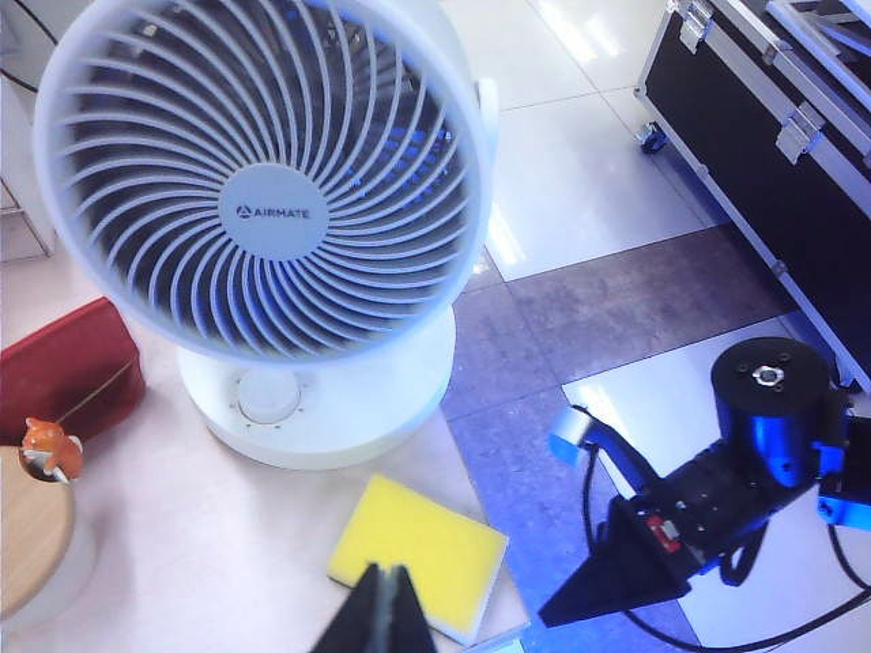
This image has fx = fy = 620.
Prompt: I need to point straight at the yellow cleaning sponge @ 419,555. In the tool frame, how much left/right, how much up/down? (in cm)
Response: left: 1.0; down: 23.9

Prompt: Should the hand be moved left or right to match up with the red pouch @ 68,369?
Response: left

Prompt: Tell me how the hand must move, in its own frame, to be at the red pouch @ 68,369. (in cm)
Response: left: 24.4; down: 14.4; forward: 28.0

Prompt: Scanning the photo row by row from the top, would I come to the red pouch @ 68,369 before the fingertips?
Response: yes

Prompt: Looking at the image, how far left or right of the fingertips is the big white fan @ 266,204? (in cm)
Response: left: 7.0

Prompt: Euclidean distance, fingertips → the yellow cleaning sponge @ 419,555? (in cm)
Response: 31.9

